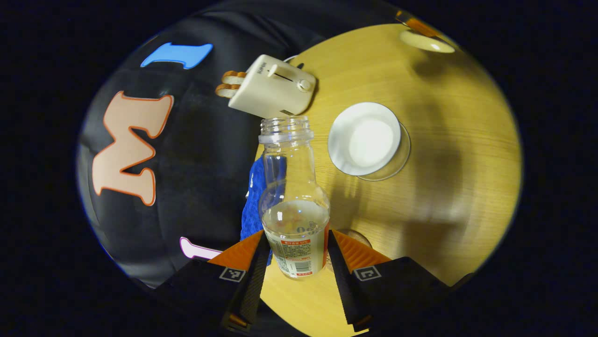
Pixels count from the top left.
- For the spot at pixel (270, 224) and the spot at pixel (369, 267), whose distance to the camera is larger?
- the spot at pixel (270, 224)
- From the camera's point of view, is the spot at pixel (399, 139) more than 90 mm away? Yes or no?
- yes
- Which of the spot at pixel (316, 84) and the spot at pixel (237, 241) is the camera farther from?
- the spot at pixel (237, 241)
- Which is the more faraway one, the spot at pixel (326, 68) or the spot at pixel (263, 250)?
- the spot at pixel (326, 68)
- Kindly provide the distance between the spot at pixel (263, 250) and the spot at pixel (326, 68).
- 438 mm
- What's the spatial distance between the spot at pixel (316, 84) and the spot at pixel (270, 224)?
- 365 mm
